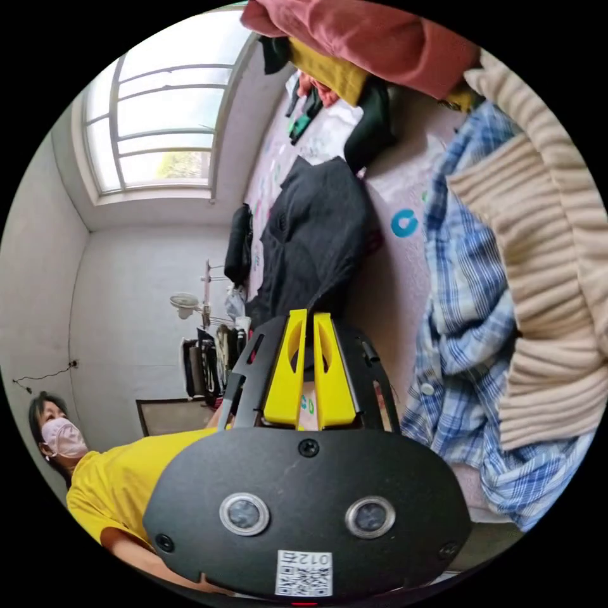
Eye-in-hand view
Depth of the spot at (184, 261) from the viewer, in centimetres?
Approximately 188.4cm.
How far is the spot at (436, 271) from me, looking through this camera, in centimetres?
Approximately 10.5cm.
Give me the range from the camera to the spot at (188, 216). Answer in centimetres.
Estimated at 180.7cm.
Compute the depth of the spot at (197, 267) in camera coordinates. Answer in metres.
I'd estimate 1.937m.
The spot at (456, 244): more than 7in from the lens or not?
nope
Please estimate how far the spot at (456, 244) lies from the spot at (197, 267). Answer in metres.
Somewhere around 2.374m.
